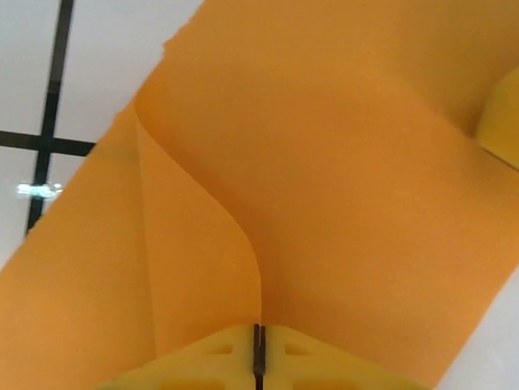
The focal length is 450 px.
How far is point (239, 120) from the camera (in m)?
0.115
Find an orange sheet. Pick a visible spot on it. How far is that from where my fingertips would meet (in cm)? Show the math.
Where the fingertips would meet: pixel (260, 347), depth ≈ 9.4 cm
Orange sheet: pixel (292, 177), depth ≈ 11.4 cm
Ahead = object depth - fingertip depth = 11.4 - 9.4 = 2.0 cm
Right of the fingertips ≈ 0.8 cm
Down from the fingertips ≈ -3.6 cm
Distance = √(ahead² + right² + down²) = √(2.0² + 0.8² + (-3.6)²) = 4.2 cm
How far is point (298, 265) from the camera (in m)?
0.113
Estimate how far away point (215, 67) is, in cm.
11.5
